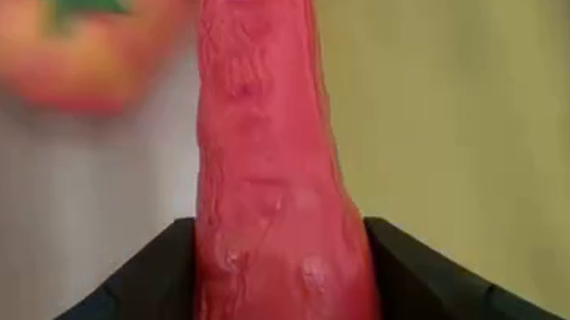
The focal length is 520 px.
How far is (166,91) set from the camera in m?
0.23

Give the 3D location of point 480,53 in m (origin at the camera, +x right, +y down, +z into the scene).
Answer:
(0.109, -0.061, 0.303)

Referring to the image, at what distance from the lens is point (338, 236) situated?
8.7 centimetres

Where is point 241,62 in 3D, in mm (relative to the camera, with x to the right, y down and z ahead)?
(-9, -19, 98)

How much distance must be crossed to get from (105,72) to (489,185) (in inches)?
8.07

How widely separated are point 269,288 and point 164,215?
0.15 meters

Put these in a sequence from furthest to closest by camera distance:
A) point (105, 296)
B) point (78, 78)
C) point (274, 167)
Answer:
point (78, 78) > point (274, 167) > point (105, 296)

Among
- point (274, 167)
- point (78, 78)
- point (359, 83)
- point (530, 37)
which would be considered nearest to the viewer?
point (274, 167)

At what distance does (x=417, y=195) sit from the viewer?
0.873ft

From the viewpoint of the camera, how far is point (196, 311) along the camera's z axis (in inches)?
3.25

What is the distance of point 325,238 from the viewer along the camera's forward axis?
85mm

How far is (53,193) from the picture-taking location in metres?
0.21

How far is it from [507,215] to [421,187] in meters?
0.05

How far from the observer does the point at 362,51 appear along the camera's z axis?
276 millimetres

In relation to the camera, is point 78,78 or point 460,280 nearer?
point 460,280

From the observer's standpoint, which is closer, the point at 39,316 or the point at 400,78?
the point at 39,316

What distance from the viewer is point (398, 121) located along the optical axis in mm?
273

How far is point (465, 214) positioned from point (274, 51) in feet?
0.67

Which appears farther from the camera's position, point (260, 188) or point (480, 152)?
point (480, 152)

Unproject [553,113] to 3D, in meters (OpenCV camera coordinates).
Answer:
(0.152, -0.026, 0.309)

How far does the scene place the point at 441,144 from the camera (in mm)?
279

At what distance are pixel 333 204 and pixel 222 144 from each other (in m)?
0.02
